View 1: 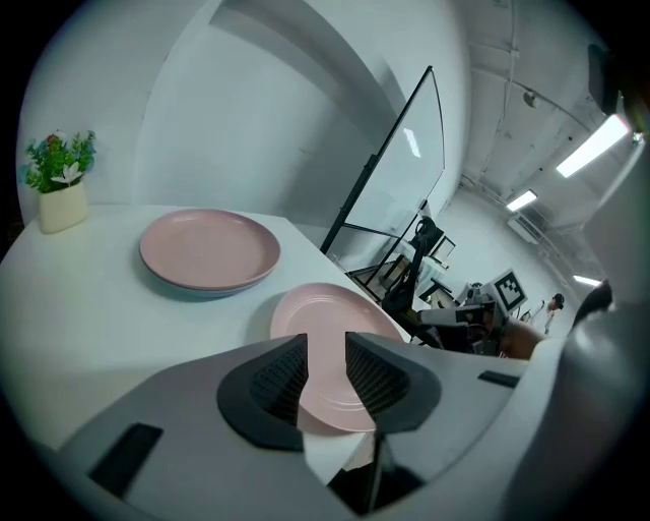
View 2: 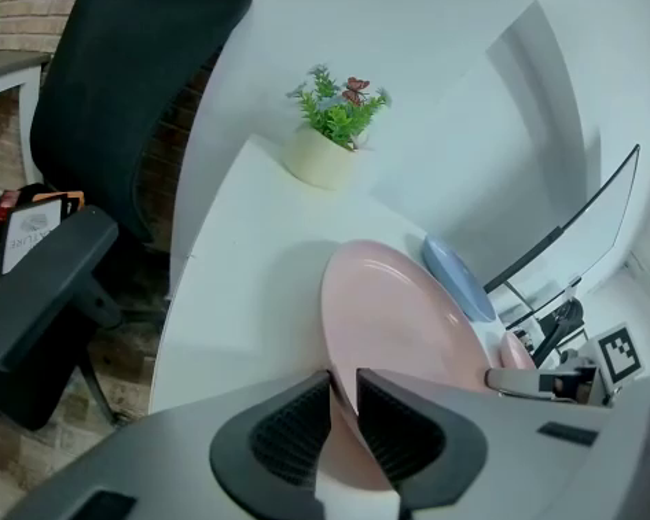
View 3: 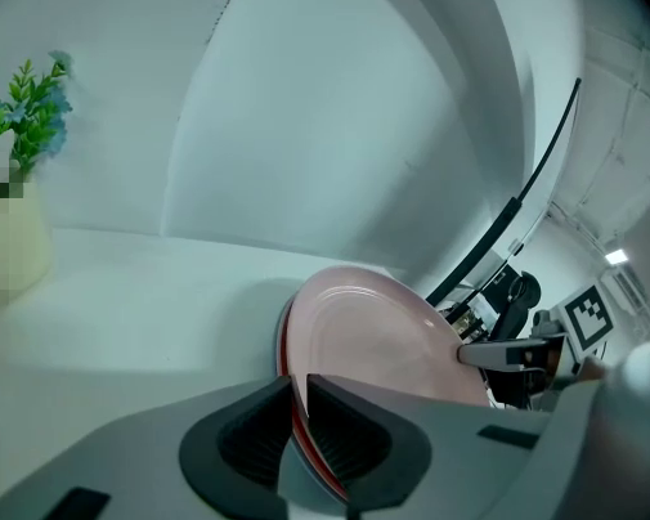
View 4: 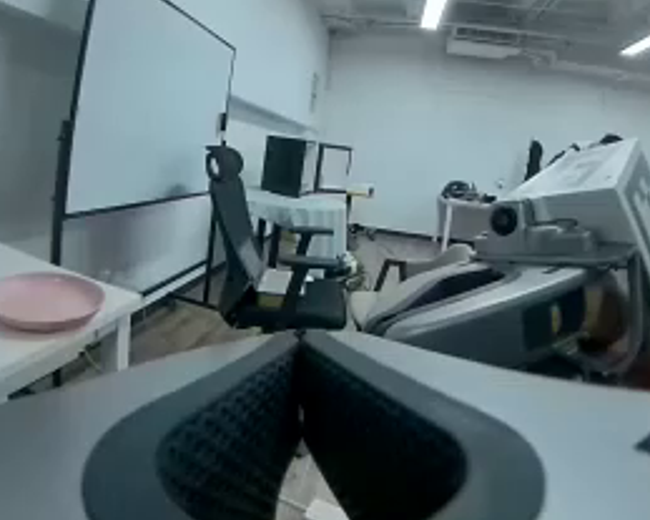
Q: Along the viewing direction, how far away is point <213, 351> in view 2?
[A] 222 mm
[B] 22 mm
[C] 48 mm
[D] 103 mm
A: [D] 103 mm
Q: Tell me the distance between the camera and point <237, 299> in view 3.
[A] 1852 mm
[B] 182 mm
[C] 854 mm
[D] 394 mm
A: [B] 182 mm
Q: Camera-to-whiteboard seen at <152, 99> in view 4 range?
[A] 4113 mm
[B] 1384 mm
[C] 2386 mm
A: [B] 1384 mm
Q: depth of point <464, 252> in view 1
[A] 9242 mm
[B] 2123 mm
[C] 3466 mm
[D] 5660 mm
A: [C] 3466 mm
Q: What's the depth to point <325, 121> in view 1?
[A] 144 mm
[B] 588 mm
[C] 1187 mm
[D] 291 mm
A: [B] 588 mm
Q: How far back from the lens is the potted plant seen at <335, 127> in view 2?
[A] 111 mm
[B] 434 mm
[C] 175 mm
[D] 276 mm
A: [D] 276 mm
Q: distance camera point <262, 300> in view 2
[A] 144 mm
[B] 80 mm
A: [A] 144 mm
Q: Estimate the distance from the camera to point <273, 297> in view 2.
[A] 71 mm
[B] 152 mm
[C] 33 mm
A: [B] 152 mm
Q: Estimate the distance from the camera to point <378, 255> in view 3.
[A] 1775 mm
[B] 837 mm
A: [B] 837 mm
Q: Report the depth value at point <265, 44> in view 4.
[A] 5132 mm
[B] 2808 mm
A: [B] 2808 mm
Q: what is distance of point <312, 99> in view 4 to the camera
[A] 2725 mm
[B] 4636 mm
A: [B] 4636 mm
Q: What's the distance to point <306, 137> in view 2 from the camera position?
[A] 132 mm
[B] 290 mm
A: [B] 290 mm
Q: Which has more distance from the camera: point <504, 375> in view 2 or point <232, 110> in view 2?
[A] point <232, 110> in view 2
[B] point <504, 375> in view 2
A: [A] point <232, 110> in view 2
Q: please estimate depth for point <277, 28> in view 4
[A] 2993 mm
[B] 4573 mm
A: [A] 2993 mm
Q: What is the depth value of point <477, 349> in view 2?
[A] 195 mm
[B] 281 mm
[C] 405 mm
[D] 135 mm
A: [A] 195 mm
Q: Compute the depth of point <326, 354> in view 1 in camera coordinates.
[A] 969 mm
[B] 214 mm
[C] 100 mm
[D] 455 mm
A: [B] 214 mm
